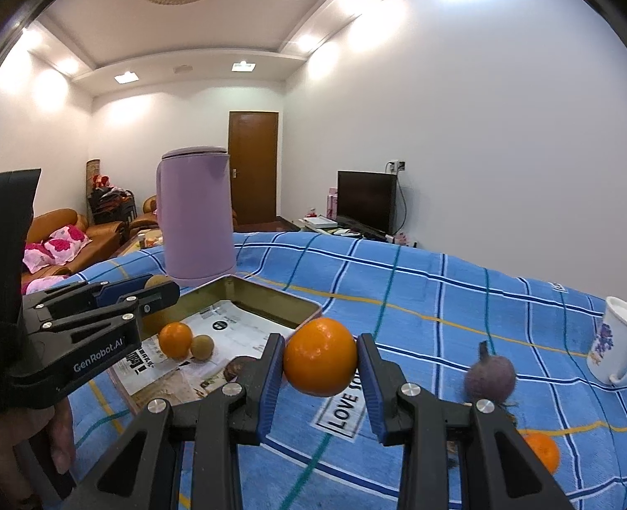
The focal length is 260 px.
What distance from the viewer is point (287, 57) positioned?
9.751 feet

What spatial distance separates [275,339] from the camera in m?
0.110

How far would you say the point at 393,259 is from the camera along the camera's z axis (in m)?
0.400

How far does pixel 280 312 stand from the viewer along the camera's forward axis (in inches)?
11.60

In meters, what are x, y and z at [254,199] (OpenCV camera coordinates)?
(-1.051, -1.000, 4.400)

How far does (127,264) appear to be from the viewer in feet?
1.317

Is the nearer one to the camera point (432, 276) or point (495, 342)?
point (495, 342)

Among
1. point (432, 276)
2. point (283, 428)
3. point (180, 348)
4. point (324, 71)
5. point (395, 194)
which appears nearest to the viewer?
point (283, 428)

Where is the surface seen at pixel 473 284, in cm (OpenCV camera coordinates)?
(24.3, 4.0, 33.2)

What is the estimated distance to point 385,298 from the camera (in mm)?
346

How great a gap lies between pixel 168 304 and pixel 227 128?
4.529 m

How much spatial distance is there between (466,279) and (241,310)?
13.12 inches

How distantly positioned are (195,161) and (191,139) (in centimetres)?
422.0

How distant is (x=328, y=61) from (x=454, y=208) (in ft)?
8.188

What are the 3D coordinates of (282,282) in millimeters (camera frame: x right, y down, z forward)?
(-50, 44, 417)

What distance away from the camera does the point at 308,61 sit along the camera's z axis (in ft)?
9.848

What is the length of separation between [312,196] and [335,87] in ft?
4.703

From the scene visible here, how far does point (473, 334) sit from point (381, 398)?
0.276 metres

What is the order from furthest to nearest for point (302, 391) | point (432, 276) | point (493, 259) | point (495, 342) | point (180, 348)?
point (493, 259), point (432, 276), point (495, 342), point (180, 348), point (302, 391)

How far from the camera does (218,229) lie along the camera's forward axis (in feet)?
1.327

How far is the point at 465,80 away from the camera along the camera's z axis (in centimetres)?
108.9

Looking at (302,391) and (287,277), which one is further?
(287,277)

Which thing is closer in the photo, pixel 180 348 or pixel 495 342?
pixel 180 348
